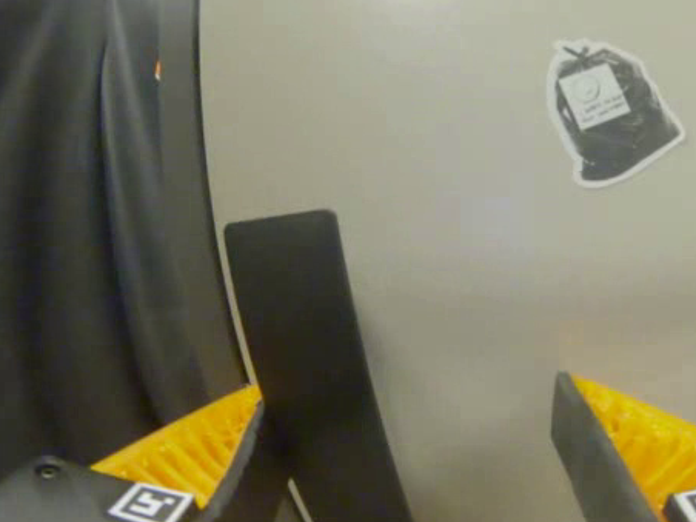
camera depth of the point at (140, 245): 861 mm
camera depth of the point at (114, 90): 881 mm
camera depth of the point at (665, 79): 130 mm
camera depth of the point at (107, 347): 813 mm
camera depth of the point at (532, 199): 144 mm
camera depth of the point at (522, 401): 149 mm
